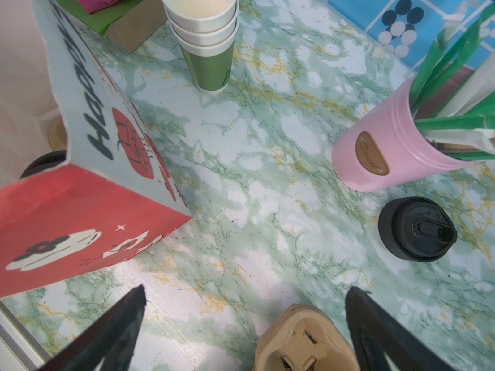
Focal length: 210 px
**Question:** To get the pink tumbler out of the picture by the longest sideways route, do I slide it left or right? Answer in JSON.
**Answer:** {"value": "left"}

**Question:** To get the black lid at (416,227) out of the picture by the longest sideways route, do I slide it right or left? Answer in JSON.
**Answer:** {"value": "left"}

